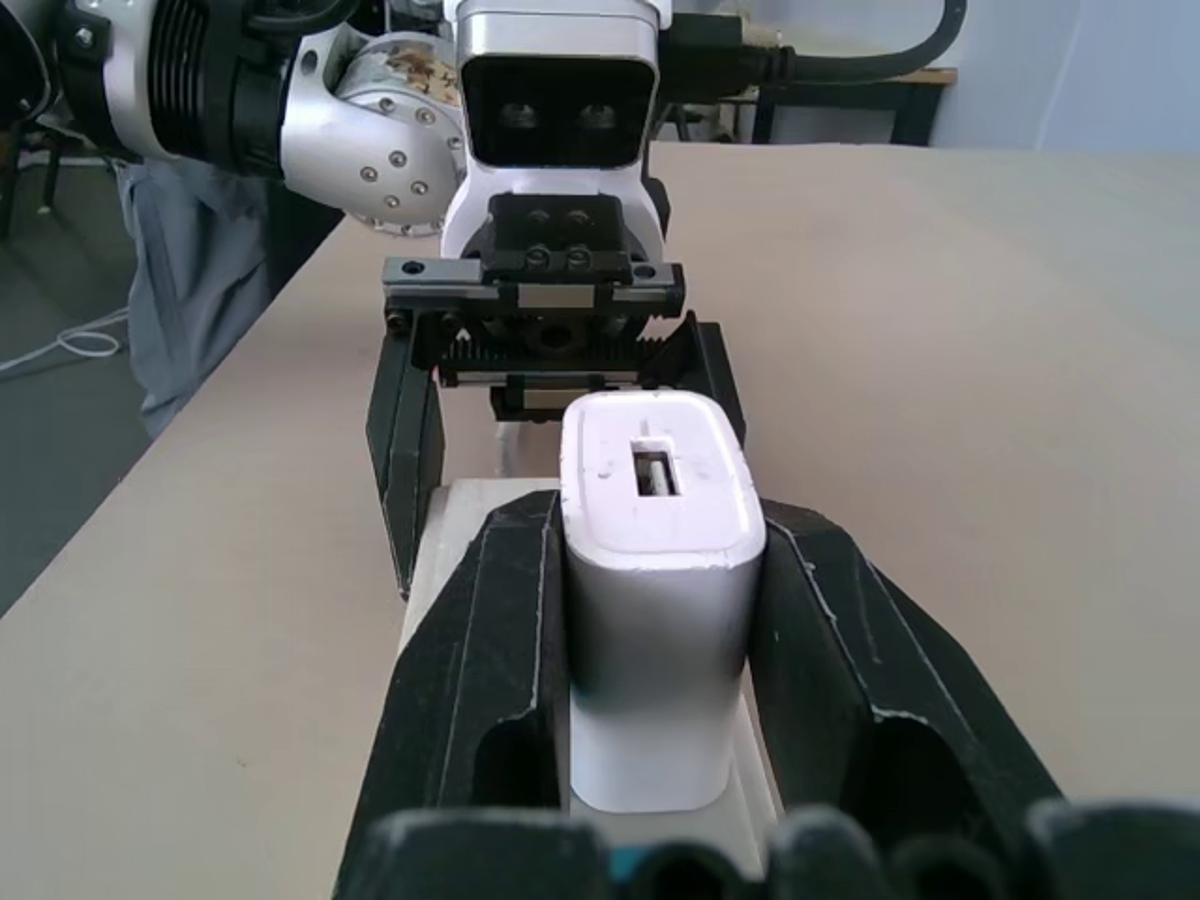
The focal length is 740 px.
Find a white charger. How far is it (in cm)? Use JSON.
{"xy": [660, 582], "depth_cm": 7.8}
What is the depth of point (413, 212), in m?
0.260
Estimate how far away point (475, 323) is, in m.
0.187
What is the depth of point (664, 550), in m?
0.079
